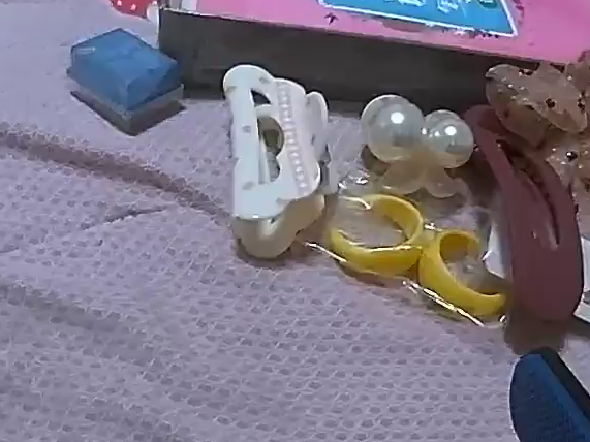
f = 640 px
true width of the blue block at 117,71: 35 millimeters
